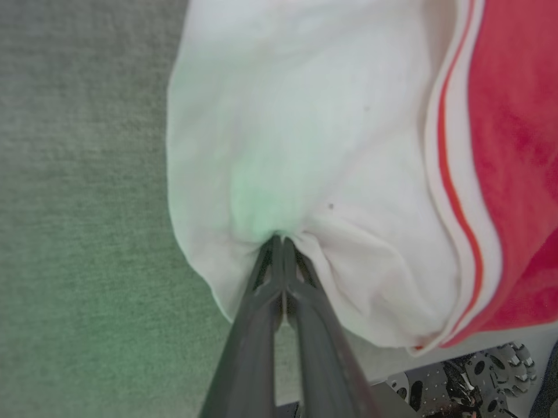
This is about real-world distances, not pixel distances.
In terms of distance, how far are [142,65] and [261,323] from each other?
6.6 cm

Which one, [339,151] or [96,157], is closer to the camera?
[96,157]

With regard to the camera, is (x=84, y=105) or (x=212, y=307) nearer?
(x=84, y=105)

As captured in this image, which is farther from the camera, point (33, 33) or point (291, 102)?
point (291, 102)

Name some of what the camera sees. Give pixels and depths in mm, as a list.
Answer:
- white sleeve (310, 146): 89 mm

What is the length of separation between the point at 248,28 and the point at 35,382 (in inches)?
4.65

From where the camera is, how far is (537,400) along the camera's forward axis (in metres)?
0.75

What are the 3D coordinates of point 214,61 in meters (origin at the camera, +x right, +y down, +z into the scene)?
(-0.016, -0.037, 0.070)

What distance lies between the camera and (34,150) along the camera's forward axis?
2.58 inches

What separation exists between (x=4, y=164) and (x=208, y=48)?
5.5cm

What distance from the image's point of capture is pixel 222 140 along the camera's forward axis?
80 mm

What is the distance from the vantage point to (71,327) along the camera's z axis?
3.21 inches

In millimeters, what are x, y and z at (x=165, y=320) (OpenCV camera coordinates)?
(-34, 34, 87)

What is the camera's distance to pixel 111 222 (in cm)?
7.4

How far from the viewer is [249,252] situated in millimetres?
94

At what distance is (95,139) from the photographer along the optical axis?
0.07 metres

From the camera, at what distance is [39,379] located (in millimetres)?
85
